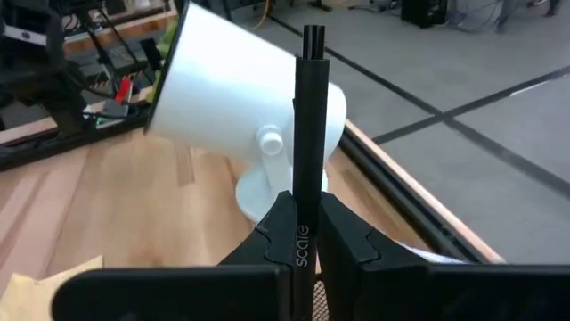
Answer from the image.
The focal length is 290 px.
Taking depth into account, the black pen at (x=305, y=152) and the spot at pixel (x=399, y=56) are 109.8 inches apart.
The camera sees the black pen at (x=305, y=152) at a depth of 3.7 inches.
From where the picture was taken, the spot at pixel (x=28, y=275) is about 11.8 inches away.
The camera's distance to the spot at pixel (x=399, y=56) comes out to 99.9 inches.
The Euclidean distance from the spot at pixel (x=28, y=275) to the spot at pixel (x=393, y=189) measures 15.2 inches.
The distance from the camera to the spot at pixel (x=451, y=208) is 49.1 inches.
In camera coordinates, the spot at pixel (x=554, y=223) has a depth of 43.9 inches.
